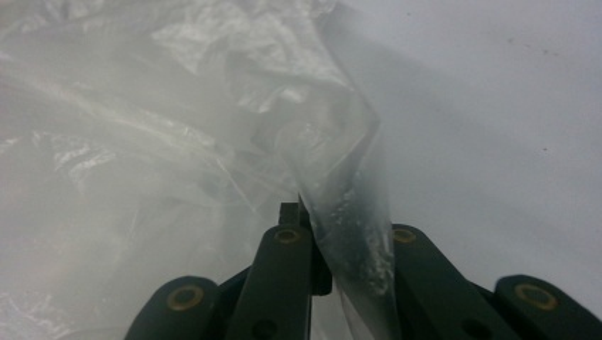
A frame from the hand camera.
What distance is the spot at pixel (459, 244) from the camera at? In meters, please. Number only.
0.107

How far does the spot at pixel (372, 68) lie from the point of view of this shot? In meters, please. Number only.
0.113

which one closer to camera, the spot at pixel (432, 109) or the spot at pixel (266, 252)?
spot at pixel (266, 252)

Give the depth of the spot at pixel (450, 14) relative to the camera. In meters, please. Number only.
0.108

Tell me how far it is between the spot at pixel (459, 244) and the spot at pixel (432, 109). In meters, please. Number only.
0.048

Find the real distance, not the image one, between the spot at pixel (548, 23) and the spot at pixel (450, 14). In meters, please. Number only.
0.032

